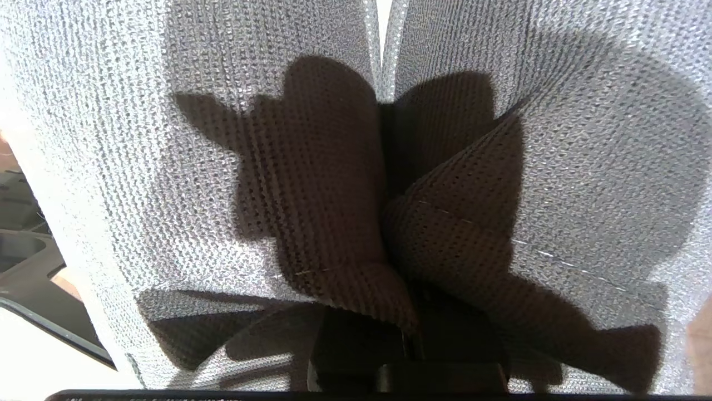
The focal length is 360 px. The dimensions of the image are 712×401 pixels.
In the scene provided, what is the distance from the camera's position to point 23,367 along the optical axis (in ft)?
0.746

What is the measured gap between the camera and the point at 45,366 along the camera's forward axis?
228 millimetres

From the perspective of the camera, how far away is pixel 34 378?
0.757ft

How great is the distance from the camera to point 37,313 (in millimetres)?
222

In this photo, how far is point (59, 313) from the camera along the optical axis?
9.14 inches

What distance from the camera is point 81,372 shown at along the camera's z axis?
23.3cm
